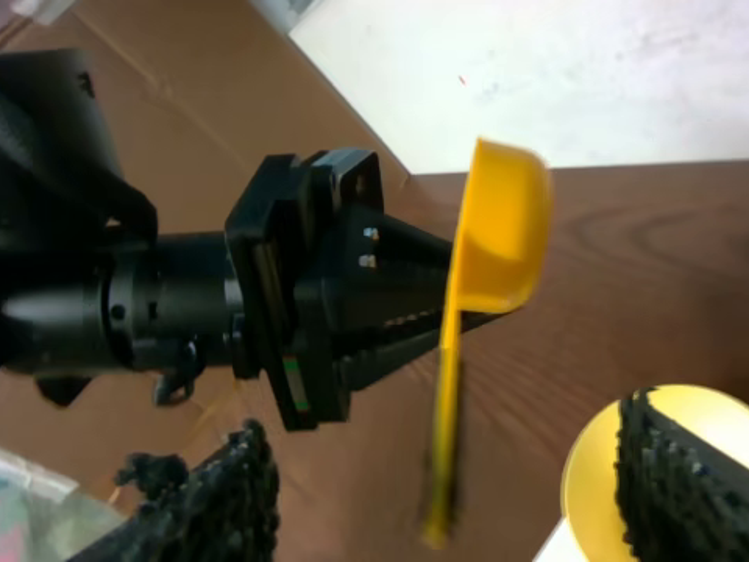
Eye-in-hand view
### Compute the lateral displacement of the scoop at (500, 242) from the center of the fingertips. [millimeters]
right by 22 millimeters

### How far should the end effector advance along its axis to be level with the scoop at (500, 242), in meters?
about 0.076 meters

